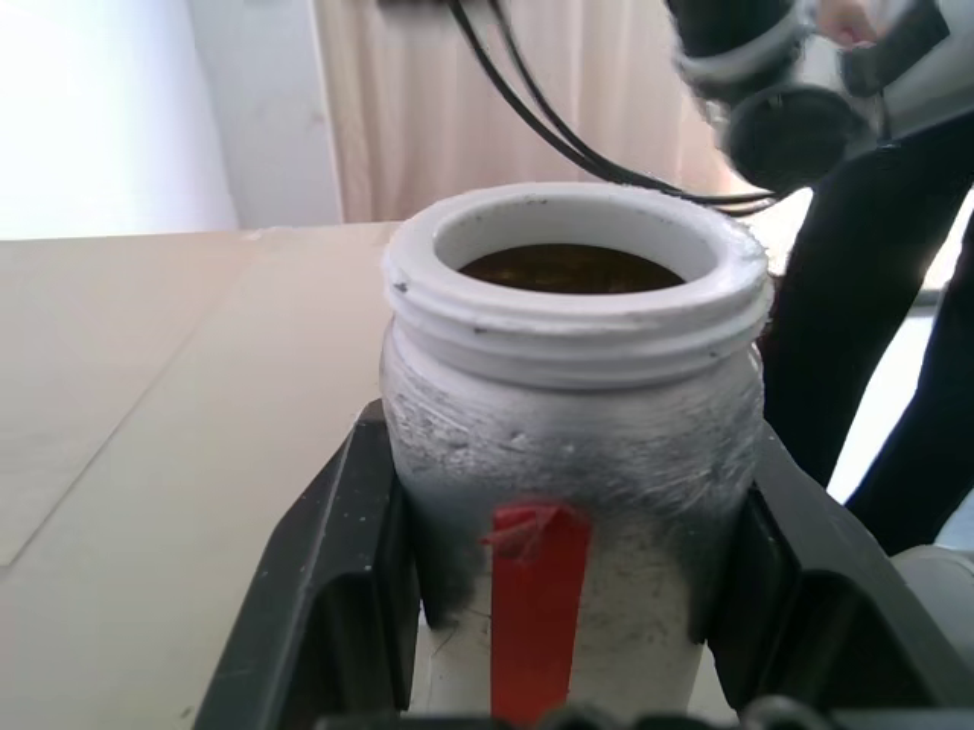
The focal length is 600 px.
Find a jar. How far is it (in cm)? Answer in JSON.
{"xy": [597, 403], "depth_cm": 5.4}
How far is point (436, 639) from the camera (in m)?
0.077
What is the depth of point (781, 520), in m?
0.062
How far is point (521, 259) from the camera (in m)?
0.073
